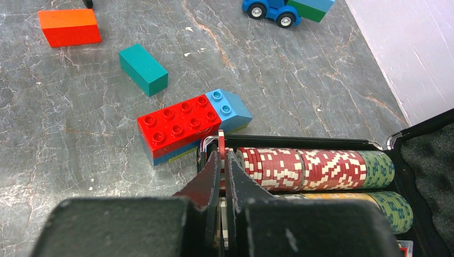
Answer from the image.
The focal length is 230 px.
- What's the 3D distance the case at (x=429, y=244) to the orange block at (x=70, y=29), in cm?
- ~40.5 cm.
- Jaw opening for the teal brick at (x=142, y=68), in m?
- ~0.033 m.
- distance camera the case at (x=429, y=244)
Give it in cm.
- ~20.8 cm.
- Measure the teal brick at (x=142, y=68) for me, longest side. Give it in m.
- ~0.056 m.
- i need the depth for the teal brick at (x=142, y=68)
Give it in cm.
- ~23.5 cm.
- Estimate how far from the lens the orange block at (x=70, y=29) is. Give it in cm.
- ~23.8 cm.
